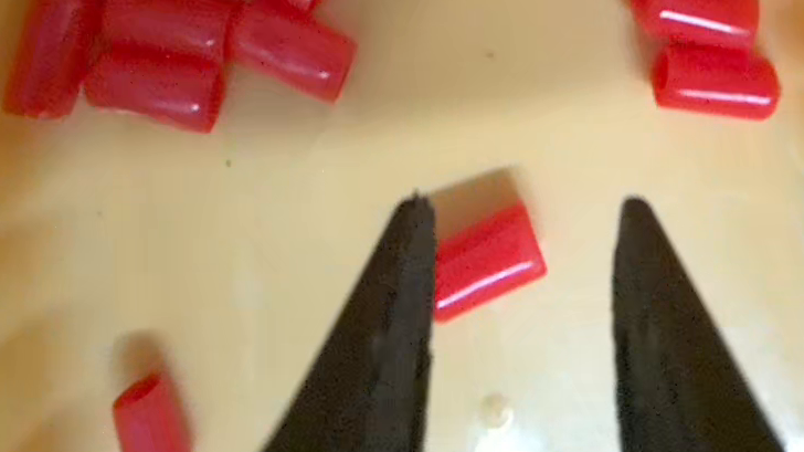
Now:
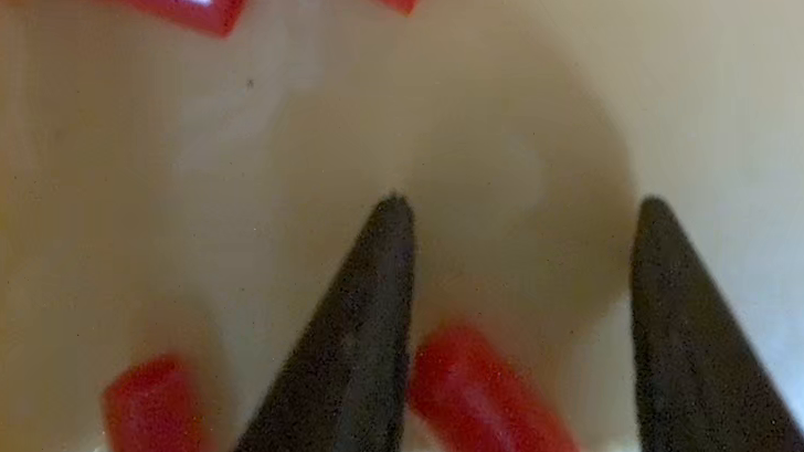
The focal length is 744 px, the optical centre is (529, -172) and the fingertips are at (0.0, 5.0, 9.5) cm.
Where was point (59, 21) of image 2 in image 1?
[94, 134]
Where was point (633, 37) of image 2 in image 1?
[495, 99]
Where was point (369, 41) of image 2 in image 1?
[308, 124]
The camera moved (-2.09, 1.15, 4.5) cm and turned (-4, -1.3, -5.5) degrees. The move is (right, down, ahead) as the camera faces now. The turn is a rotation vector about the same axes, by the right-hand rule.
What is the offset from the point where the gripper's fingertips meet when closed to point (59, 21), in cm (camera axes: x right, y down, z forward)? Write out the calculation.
Same point in image 1: (94, 134)
Lens distortion: small
Corrected for the turn = (94, 134) rotated by (4, 1.3, 5.5) degrees = (102, 31)
Parallax in x = 102 - 59 = 43 px
Pixels from centre = 102 - 529 = -427 px
Depth = (focal length * move right - pixels from centre * move ahead) / parallax = (744 * (-2.09) - (-427) * 4.5) / 43 = (-1554.96 - (-1921.5)) / 43 = 366.54 / 43 = 8.5 cm
Right of the camera = (x - centre x) * depth / focal length = (59 - 529) * 8.5 / 744 = -5.4 cm
Down from the camera = (y - centre y) * depth / focal length = (21 - (-172)) * 8.5 / 744 = 2.2 cm
From the fingertips = (right, down, depth) - fingertips = (-5.4, 2.2, 8.5) - (0.0, 5.0, 9.5) = (-5.4, -2.8, -1.0) cm
Between the fingers? no
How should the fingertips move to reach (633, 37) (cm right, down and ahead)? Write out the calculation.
Same point in image 1: (495, 99)
Lens distortion: small
Corrected for the turn = (495, 99) rotated by (4, 1.3, 5.5) degrees = (490, 38)
Parallax in x = 490 - 633 = -143 px
Pixels from centre = 490 - 529 = -39 px
Depth = (focal length * move right - pixels from centre * move ahead) / parallax = (744 * (-2.09) - (-39) * 4.5) / (-143) = (-1554.96 - (-175.5)) / (-143) = -1379.46 / (-143) = 9.6 cm
Right of the camera ~ 1.3 cm
Down from the camera ~ 2.5 cm
From the fingertips = (right, down, depth) - fingertips = (1.3, 2.5, 9.6) - (0.0, 5.0, 9.5) = (1.3, -2.5, 0.1) cm
Between the fingers? no
